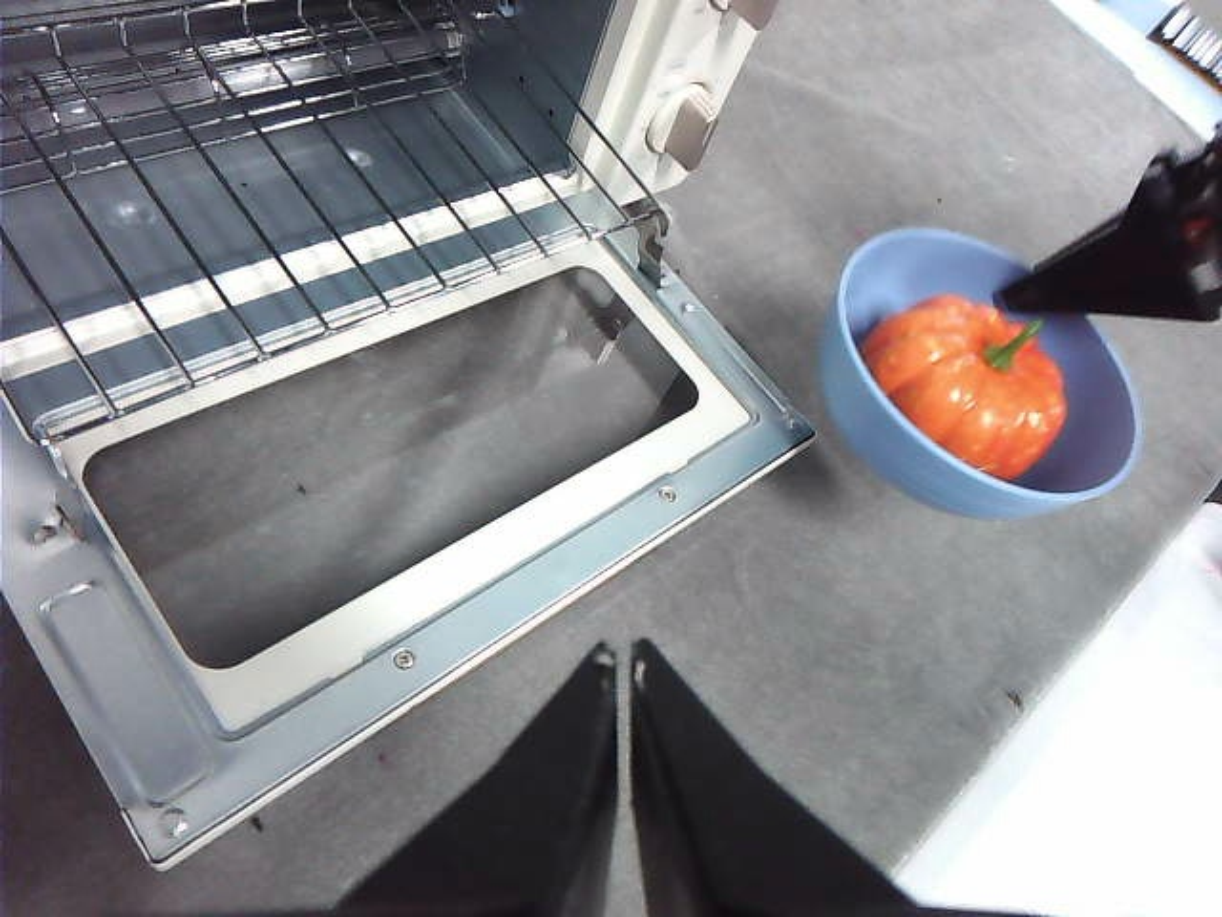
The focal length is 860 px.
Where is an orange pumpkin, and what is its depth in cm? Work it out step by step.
Location: (965, 383)
Opposite edges: (903, 310), (1052, 442)
Span in the image = √((1052 − 903)² + (442 − 310)²) = 199 px
Real span ≈ 8.3 cm
Distance from the camera = focal length × real span / span in the image = 860 × 8.3 / 199 = 35.9 cm
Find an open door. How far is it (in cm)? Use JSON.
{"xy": [480, 554], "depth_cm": 30.9}
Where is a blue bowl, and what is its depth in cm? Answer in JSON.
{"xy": [1098, 449], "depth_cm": 36.4}
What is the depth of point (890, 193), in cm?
57.8
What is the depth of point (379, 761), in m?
0.299
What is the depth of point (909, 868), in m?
0.340
